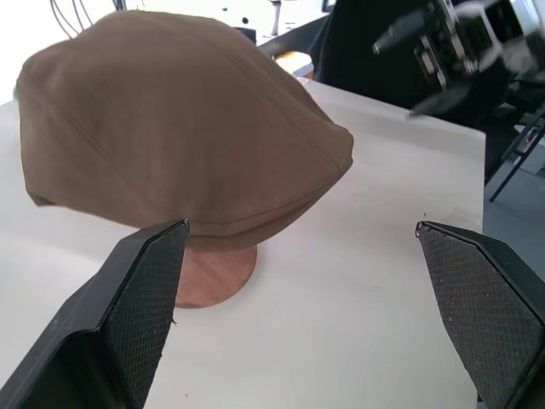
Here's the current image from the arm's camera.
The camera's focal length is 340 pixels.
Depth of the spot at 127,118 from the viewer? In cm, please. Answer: Maybe 19.2 cm.
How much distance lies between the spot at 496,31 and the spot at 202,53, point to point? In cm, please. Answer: roughly 24.6 cm
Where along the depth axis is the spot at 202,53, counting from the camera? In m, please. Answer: Close to 0.197 m.
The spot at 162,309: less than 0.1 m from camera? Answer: Yep.
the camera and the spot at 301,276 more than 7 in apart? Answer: Yep.
